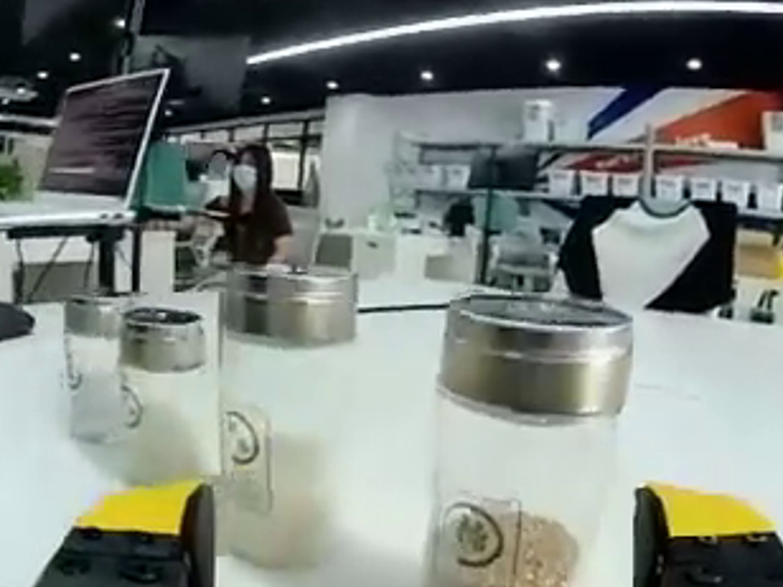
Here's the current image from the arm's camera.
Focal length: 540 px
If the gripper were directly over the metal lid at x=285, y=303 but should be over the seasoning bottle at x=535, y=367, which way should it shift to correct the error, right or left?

right

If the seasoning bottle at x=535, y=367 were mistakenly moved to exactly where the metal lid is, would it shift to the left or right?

left

